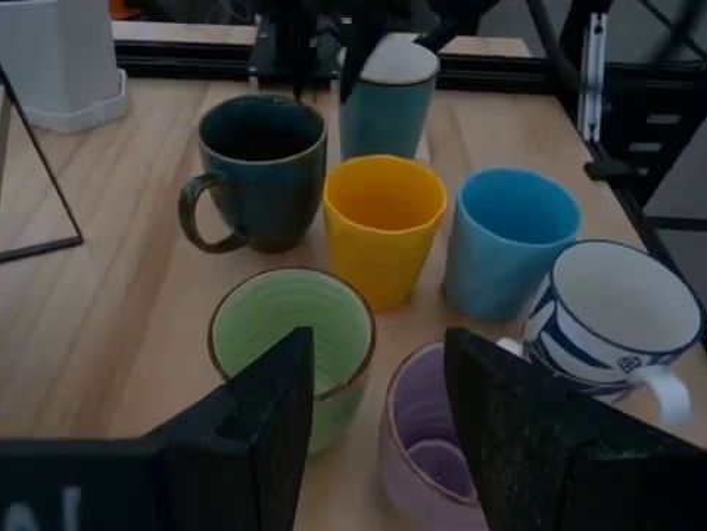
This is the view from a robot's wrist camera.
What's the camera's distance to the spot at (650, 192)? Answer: I'd estimate 771 millimetres.
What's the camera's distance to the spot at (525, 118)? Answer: I'd estimate 624 millimetres.
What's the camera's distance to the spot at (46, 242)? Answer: I'd estimate 417 millimetres.
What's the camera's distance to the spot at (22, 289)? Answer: I'd estimate 381 millimetres.
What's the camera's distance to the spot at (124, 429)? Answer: I'd estimate 309 millimetres.
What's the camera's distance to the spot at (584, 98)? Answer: I'd estimate 608 millimetres.
